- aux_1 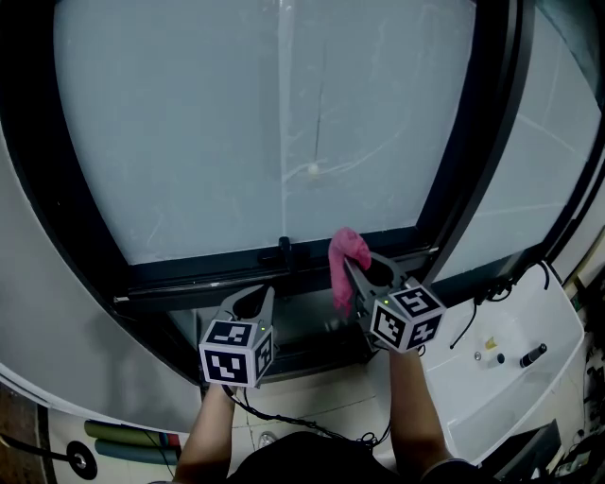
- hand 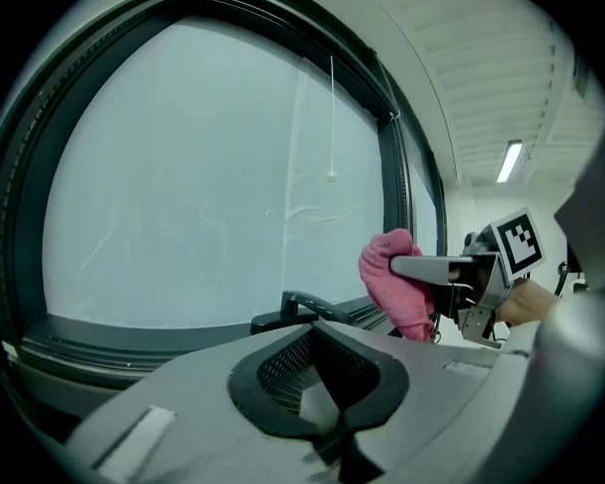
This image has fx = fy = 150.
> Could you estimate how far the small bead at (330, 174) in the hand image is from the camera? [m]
0.332m
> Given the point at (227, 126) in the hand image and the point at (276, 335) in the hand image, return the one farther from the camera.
the point at (227, 126) in the hand image
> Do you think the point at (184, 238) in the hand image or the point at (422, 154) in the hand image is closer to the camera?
the point at (184, 238) in the hand image
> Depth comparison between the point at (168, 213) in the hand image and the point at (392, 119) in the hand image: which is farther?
the point at (392, 119) in the hand image
